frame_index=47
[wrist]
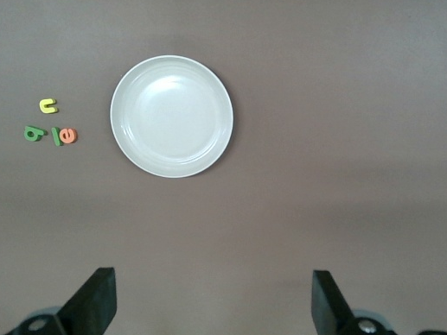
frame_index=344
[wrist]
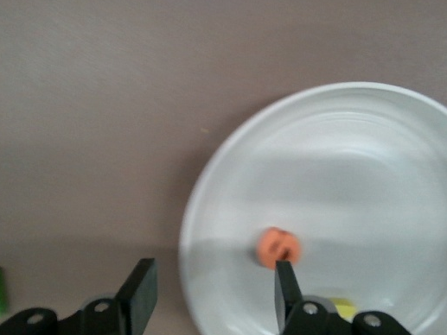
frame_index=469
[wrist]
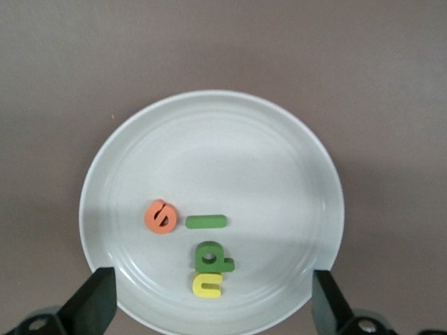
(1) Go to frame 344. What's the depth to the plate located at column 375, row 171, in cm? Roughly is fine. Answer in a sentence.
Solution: Measured from the camera, the plate located at column 375, row 171 is 21 centimeters away.
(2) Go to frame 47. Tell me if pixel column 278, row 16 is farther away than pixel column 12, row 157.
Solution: no
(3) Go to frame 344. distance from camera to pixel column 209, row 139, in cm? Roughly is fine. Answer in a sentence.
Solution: The z-distance from the camera to pixel column 209, row 139 is 21 centimeters.
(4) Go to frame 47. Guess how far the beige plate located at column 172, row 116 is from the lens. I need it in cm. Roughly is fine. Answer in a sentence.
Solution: The beige plate located at column 172, row 116 has a depth from the camera of 56 centimeters.
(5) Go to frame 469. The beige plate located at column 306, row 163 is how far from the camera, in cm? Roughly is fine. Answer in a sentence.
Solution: From the lens, the beige plate located at column 306, row 163 is about 25 centimeters away.
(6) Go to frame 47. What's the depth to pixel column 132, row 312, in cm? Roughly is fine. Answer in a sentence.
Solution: Pixel column 132, row 312 sits 66 centimeters from the camera.
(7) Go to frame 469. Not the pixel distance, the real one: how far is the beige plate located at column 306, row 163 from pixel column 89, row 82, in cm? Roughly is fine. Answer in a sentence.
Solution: The straight-line distance between the beige plate located at column 306, row 163 and pixel column 89, row 82 is 18 centimeters.
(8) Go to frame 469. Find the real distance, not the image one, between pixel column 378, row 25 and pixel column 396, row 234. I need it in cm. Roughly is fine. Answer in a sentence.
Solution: The straight-line distance between pixel column 378, row 25 and pixel column 396, row 234 is 17 centimeters.
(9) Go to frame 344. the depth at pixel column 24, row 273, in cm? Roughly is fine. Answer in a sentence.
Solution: The camera depth at pixel column 24, row 273 is 22 centimeters.
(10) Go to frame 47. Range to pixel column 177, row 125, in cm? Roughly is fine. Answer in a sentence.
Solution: The camera depth at pixel column 177, row 125 is 57 centimeters.
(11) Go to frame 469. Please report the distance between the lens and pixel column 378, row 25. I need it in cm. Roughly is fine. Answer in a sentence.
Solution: The z-distance from the camera to pixel column 378, row 25 is 25 centimeters.
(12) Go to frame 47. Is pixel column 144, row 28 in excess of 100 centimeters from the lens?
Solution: no
